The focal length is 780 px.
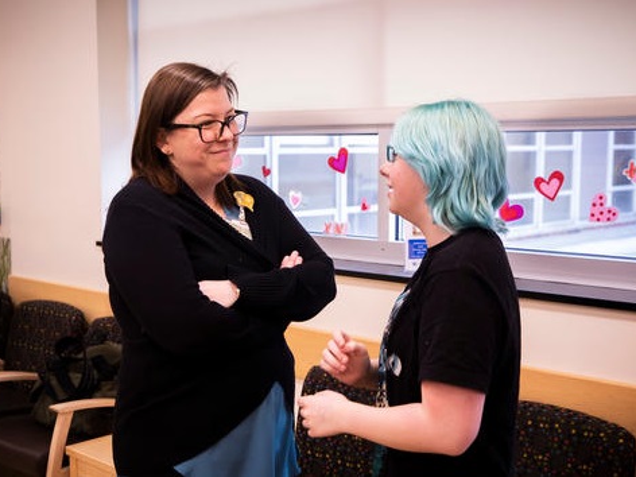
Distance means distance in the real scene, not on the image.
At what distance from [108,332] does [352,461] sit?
1.48 m

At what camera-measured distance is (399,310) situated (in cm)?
139

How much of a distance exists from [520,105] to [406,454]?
1.57 meters

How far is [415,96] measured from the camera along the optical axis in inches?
113

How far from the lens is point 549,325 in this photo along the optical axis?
7.96 ft

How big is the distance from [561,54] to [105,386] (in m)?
2.15

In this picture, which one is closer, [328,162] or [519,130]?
[519,130]

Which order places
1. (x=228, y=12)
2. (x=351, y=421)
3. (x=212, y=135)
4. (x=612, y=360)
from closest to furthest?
1. (x=351, y=421)
2. (x=212, y=135)
3. (x=612, y=360)
4. (x=228, y=12)

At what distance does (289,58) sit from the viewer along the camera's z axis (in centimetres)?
329

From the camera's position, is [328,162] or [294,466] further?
[328,162]

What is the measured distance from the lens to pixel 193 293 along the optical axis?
66.0 inches

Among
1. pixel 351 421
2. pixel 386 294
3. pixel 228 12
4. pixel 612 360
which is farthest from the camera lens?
pixel 228 12

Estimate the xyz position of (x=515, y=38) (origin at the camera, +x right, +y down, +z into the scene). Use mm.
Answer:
(658, -667, 2596)

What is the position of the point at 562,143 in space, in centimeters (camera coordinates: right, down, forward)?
(81, -31, 258)

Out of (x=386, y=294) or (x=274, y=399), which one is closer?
(x=274, y=399)

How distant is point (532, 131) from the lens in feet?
8.56

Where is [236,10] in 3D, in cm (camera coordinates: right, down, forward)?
(-36, -101, 346)

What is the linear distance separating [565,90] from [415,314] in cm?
147

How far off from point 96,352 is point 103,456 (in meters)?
0.52

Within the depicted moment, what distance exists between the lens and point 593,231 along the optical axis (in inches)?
99.7

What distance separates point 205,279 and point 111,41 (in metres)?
2.46

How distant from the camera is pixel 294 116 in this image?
326cm

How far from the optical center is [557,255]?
258 centimetres
